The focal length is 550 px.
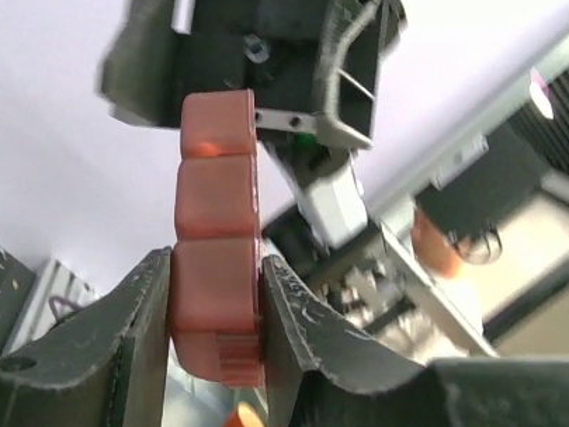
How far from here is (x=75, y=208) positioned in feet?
2.587

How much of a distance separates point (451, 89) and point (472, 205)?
0.962 ft

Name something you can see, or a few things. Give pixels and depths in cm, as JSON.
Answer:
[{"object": "small reddish-brown pill case", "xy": [217, 195], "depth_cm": 14.7}]

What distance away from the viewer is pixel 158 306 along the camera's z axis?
0.363 ft

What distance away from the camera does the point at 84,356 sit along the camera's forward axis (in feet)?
0.249

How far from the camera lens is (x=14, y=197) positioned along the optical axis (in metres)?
0.757

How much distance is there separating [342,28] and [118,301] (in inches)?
6.31

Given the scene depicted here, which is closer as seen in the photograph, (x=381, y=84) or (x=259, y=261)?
(x=259, y=261)

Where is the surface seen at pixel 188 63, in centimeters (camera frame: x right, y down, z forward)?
(-4.8, -7.5, 27.0)

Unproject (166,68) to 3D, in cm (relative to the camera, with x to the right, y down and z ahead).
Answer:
(-5.7, -7.1, 25.9)

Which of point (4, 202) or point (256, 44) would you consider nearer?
point (256, 44)

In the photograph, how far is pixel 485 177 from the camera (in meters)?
1.057

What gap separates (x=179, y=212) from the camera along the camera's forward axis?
14.4cm

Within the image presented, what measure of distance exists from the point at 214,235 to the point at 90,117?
66.7 cm

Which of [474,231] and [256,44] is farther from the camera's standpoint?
[474,231]

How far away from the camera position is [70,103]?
0.728m

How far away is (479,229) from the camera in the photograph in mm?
1070

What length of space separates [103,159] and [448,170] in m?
0.627
